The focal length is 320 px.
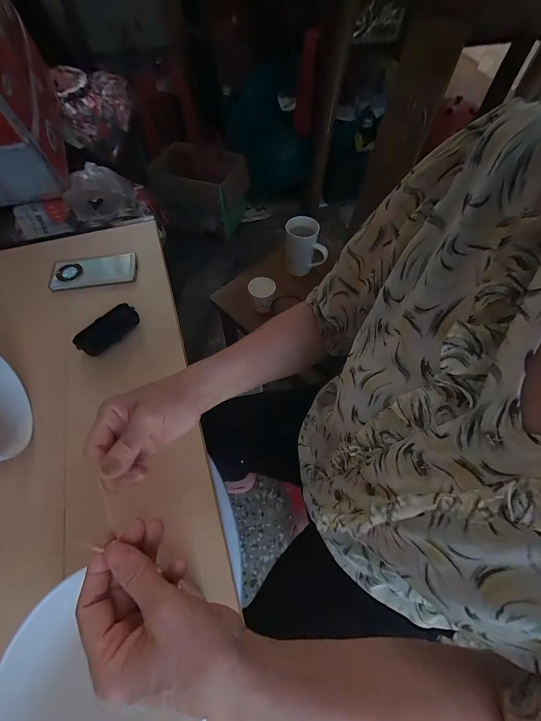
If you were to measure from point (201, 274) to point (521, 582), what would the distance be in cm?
162.9

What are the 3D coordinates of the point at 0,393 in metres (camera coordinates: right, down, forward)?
(-0.383, 0.047, 0.448)

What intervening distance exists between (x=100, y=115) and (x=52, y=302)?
2.808ft

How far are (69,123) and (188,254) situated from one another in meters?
0.624

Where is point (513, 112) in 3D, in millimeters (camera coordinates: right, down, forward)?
(167, -171, 218)

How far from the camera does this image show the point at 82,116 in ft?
3.457

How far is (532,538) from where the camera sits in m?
0.176

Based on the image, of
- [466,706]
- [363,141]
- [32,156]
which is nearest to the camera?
[466,706]

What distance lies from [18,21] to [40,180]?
13.13 inches

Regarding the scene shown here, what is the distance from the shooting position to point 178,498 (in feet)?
1.641

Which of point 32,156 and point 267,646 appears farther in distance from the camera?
point 32,156

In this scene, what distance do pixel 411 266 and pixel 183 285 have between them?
1462 mm

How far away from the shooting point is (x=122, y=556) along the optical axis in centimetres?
23.5

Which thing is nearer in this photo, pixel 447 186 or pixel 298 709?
pixel 298 709

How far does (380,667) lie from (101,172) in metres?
0.998

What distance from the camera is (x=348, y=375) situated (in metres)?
0.321

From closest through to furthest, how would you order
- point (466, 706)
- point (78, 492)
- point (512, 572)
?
point (512, 572)
point (466, 706)
point (78, 492)

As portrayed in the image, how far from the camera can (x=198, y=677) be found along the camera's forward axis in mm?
192

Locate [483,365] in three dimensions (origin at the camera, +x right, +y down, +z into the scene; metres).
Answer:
(0.136, 0.003, 0.203)

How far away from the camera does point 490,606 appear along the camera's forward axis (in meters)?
0.196

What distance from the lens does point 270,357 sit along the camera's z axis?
40.4 cm

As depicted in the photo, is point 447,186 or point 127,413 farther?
point 127,413

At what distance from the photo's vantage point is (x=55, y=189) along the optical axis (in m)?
0.961
